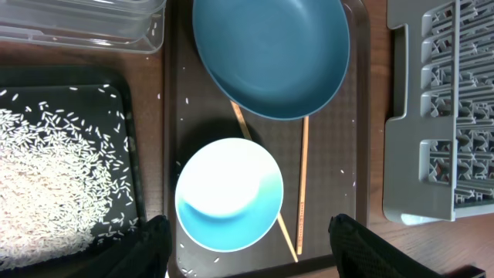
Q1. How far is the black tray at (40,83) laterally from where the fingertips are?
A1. Left by 19.8 cm.

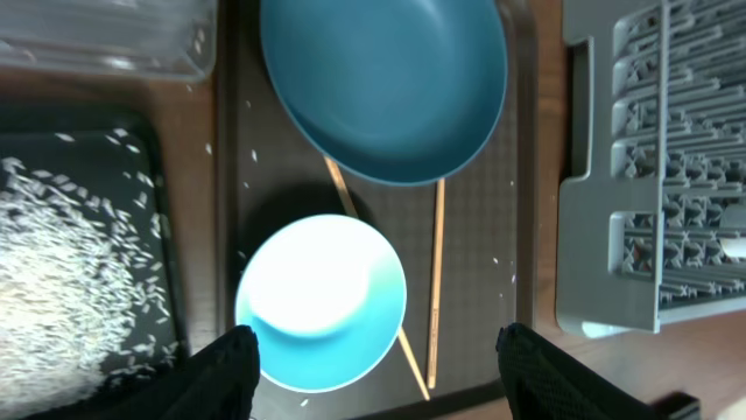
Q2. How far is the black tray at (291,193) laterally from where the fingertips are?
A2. Left by 6.4 cm.

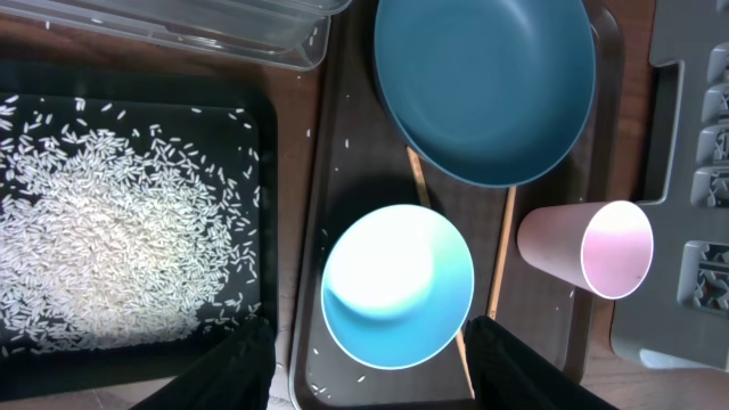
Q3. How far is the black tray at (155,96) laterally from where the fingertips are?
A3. Left by 14.4 cm.

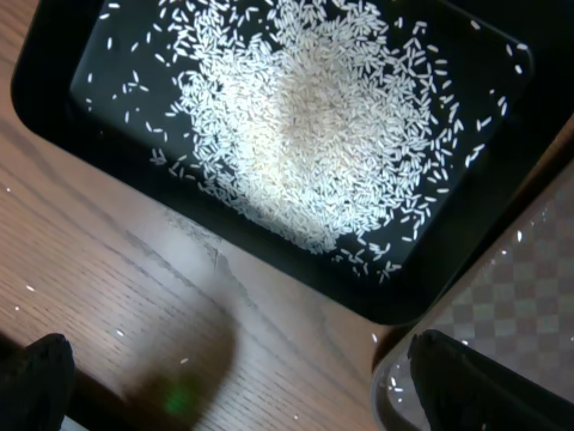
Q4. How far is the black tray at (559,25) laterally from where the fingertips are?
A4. Right by 16.1 cm.

